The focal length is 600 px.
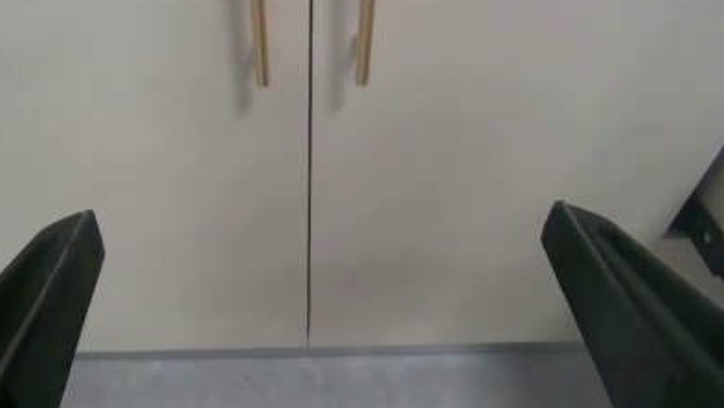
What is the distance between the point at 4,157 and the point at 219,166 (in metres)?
0.195

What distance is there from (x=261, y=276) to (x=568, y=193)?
33.9 centimetres

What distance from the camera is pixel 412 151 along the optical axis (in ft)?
1.909

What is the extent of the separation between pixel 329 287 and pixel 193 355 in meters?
0.287

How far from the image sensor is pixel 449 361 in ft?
3.043

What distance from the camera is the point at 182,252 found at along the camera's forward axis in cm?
63.5

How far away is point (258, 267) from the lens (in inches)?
26.43

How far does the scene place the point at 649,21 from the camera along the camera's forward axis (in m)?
0.516

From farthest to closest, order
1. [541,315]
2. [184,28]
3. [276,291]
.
[541,315] > [276,291] > [184,28]

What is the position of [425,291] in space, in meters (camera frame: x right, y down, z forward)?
(0.075, 0.107, 0.745)

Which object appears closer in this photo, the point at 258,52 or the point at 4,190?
the point at 258,52

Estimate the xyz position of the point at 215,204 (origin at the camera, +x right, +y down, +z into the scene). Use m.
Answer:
(-0.148, 0.001, 0.593)

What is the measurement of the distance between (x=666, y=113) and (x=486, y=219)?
0.189m

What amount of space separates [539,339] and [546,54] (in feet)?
1.510

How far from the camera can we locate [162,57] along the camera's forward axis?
470 millimetres

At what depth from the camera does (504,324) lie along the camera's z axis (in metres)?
0.819

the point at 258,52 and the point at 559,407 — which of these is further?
the point at 559,407

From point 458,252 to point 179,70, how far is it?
1.226ft

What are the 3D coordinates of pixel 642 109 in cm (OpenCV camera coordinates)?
(24.8, -8.3, 58.4)

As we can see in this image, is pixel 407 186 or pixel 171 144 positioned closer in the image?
pixel 171 144

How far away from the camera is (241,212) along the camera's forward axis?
605mm

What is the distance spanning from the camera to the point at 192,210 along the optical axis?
0.593m

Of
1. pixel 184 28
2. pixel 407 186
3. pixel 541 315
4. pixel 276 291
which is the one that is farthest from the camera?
pixel 541 315
